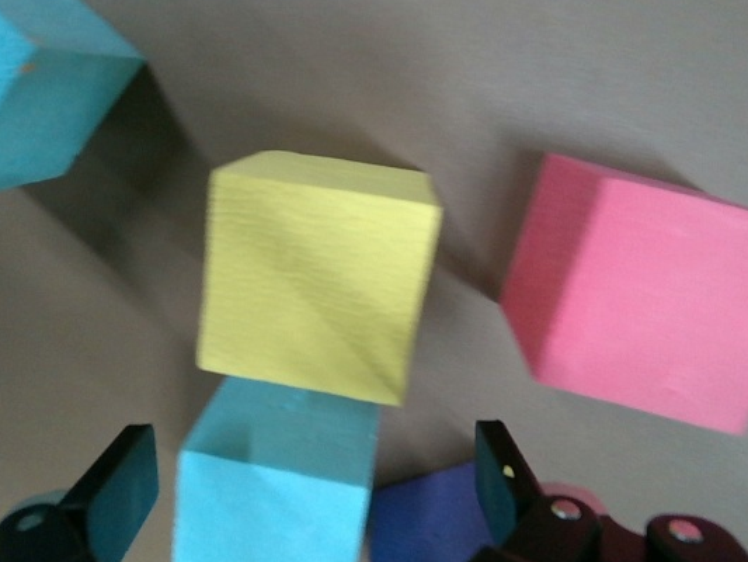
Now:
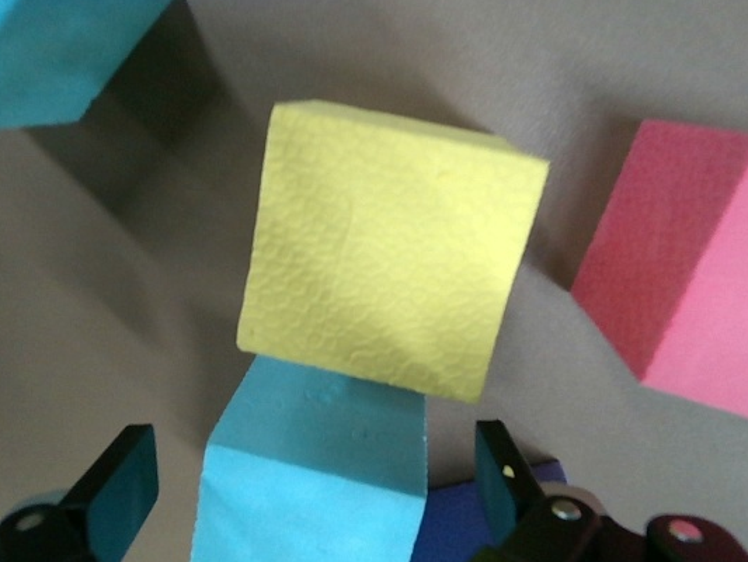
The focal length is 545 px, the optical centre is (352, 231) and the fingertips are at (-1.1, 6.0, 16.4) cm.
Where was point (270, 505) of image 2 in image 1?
[239, 501]
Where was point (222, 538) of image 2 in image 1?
[200, 531]
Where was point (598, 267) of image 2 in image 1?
[515, 281]
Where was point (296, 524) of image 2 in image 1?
[263, 516]
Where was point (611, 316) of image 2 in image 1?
[522, 324]
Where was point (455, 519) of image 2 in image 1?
[411, 508]
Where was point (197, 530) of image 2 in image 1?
[178, 525]
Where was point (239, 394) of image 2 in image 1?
[211, 406]
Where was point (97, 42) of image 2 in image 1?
[75, 115]
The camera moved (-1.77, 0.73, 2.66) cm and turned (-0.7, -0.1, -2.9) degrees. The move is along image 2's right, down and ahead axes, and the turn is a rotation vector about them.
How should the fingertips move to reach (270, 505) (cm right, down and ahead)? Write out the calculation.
Same point in image 1: (239, 501)
Lens distortion: small
With the camera's turn undone = (239, 501) rotated by (0.7, 0.1, 2.9) degrees = (227, 487)
Shift in x = 227 - 270 = -43 px
Pixels from centre = 227 - 352 = -125 px
Depth = (focal length * move right - pixels from centre * move ahead) / shift = (545 * (-1.77) - (-125) * 2.66) / (-43) = (-964.65 - (-332.5)) / (-43) = -632.15 / (-43) = 14.7 cm
Right of the camera = (x - centre x) * depth / focal length = (270 - 352) * 14.7 / 545 = -2.2 cm
Down from the camera = (y - centre y) * depth / focal length = (505 - 231) * 14.7 / 545 = 7.4 cm
From the fingertips = (right, down, depth) - fingertips = (-2.2, 7.4, 14.7) - (-1.1, 6.0, 16.4) = (-1.1, 1.4, -1.7) cm
Between the fingers? maybe
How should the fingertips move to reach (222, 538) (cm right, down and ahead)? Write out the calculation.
Same point in image 1: (200, 531)
Lens distortion: small
With the camera's turn undone = (200, 531) rotated by (0.7, 0.1, 2.9) degrees = (187, 514)
Shift in x = 187 - 222 = -35 px
Pixels from centre = 187 - 352 = -165 px
Depth = (focal length * move right - pixels from centre * move ahead) / shift = (545 * (-1.77) - (-165) * 2.66) / (-35) = (-964.65 - (-438.9)) / (-35) = -525.75 / (-35) = 15.0 cm
Right of the camera ~ -3.6 cm
Down from the camera ~ 8.6 cm
From the fingertips = (right, down, depth) - fingertips = (-3.6, 8.6, 15.0) - (-1.1, 6.0, 16.4) = (-2.5, 2.6, -1.4) cm
Between the fingers? no
